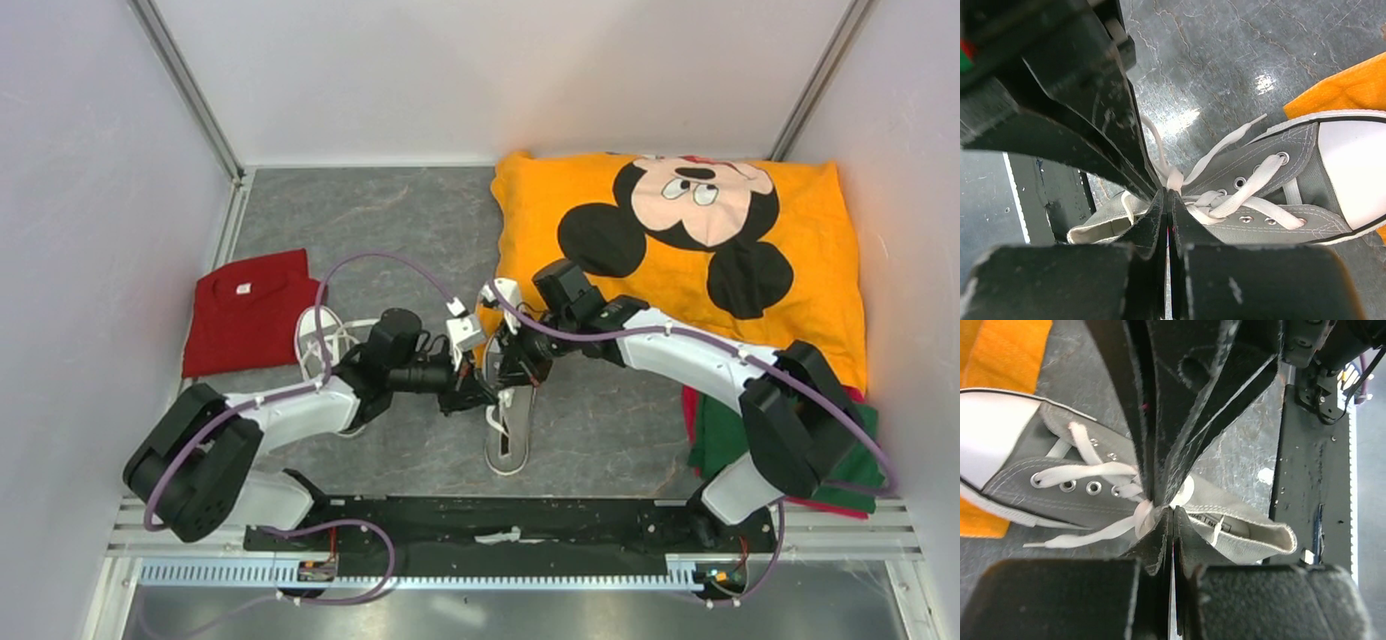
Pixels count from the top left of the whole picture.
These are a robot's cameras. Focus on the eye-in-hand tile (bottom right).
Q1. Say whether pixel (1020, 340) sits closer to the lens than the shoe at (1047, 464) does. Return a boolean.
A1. false

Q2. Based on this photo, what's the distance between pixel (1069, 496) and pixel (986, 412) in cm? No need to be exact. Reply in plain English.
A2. Close to 7cm.

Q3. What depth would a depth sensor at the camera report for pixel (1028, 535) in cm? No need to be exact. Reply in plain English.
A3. The camera is 19cm from pixel (1028, 535).

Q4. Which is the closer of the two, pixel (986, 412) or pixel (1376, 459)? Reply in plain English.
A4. Going with pixel (986, 412).

